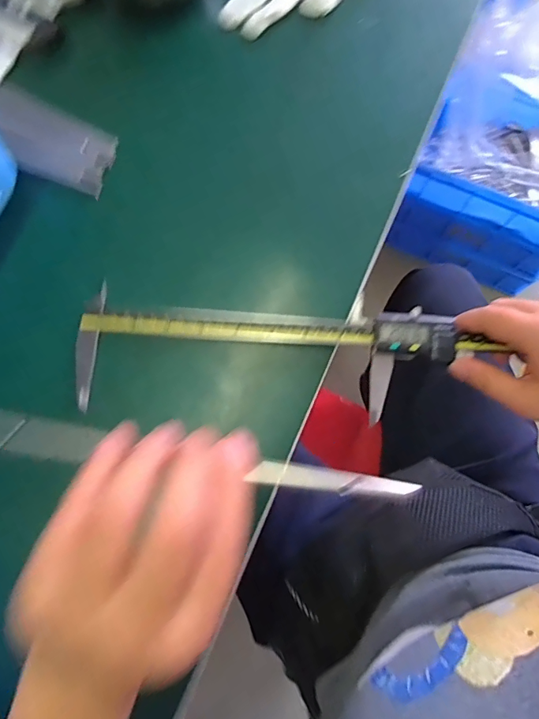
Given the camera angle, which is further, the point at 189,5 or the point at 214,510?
the point at 189,5

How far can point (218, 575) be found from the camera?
16.6 cm

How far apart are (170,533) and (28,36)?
0.450 m

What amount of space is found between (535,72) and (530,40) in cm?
7.2

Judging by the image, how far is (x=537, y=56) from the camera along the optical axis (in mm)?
1037

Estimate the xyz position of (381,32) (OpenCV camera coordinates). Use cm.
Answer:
(10.6, -30.9, 40.2)

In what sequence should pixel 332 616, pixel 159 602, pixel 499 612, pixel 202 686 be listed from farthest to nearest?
pixel 202 686, pixel 332 616, pixel 499 612, pixel 159 602

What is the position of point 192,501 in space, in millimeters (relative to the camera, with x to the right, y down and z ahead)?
(-28, 52, 168)

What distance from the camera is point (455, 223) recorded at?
0.923m

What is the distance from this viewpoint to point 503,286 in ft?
3.349

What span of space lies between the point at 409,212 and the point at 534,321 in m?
0.804

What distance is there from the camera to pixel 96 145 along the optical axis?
1.214 ft

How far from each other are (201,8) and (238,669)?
3.299 ft

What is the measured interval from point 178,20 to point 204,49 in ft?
0.156

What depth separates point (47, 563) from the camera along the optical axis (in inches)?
6.46

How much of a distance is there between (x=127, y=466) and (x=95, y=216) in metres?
0.294

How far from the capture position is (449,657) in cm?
22.2

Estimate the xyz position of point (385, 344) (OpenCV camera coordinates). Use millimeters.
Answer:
(84, -11, 315)

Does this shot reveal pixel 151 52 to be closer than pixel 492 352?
No

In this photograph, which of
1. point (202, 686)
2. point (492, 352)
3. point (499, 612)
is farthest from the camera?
point (202, 686)

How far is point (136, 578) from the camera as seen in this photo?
0.155 meters

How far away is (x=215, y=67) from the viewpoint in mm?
418

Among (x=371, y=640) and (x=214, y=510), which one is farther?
(x=371, y=640)
